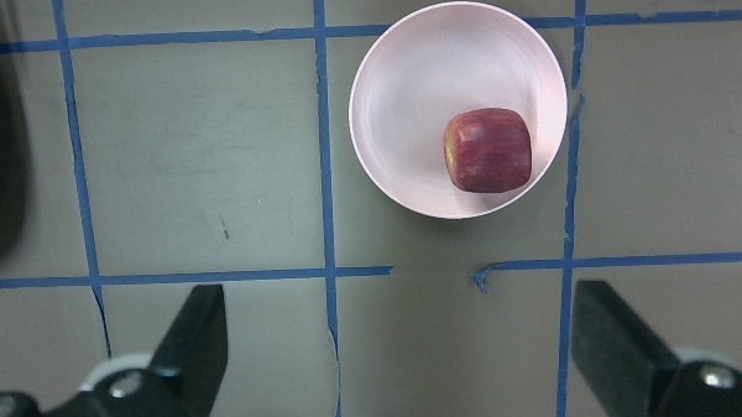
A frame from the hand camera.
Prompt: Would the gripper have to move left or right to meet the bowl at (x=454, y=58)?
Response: right

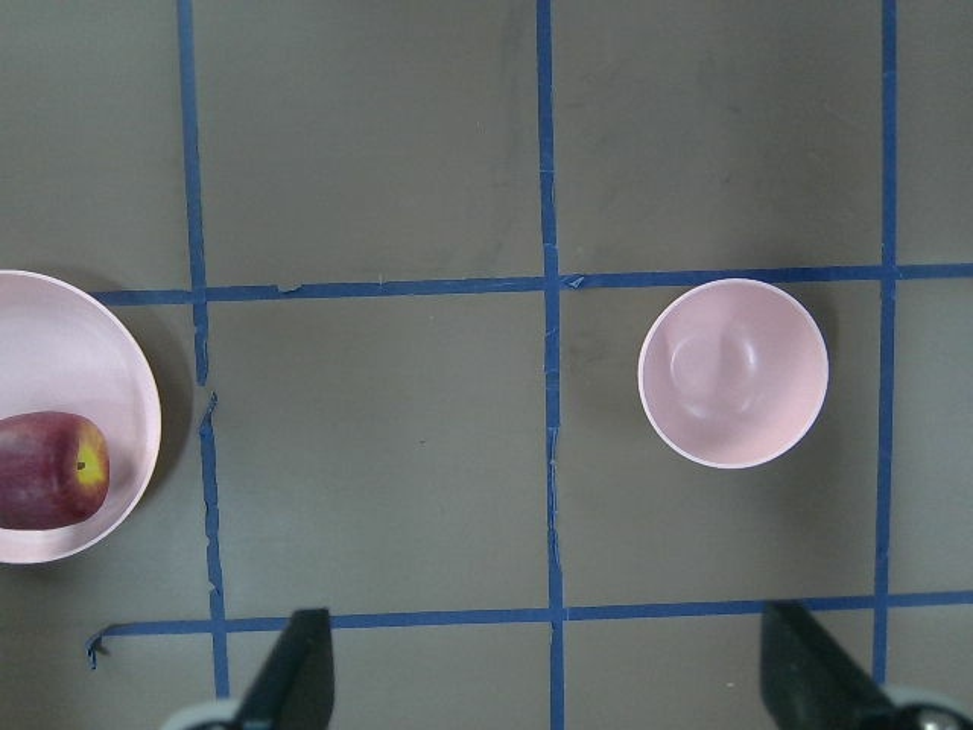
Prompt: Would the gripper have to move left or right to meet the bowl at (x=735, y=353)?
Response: right

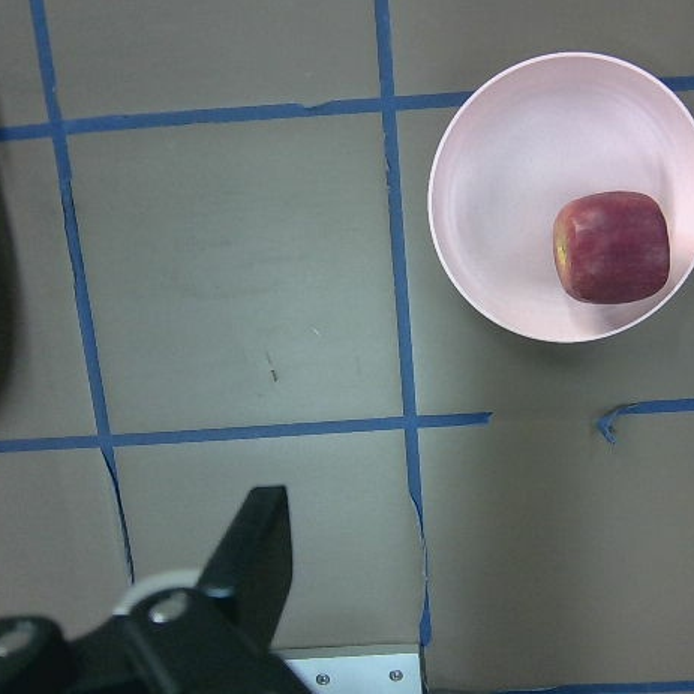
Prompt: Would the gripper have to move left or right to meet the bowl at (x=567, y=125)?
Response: right

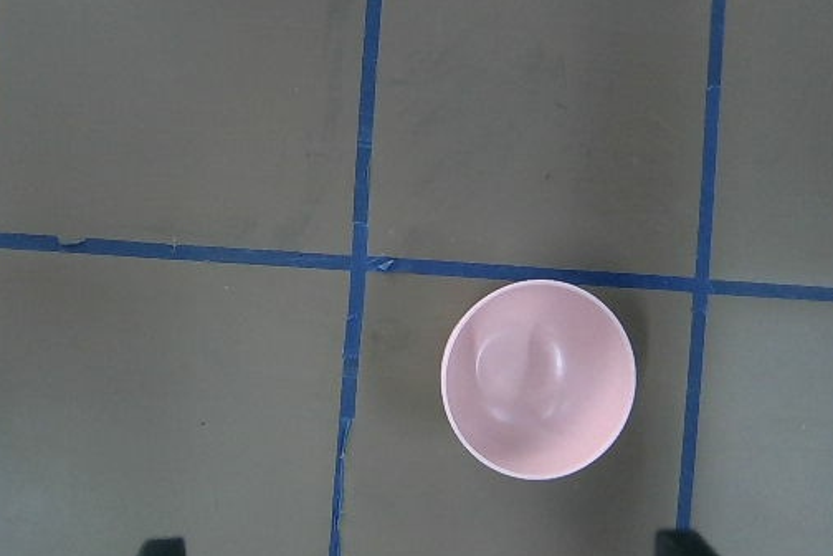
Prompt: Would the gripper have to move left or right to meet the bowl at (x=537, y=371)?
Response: right

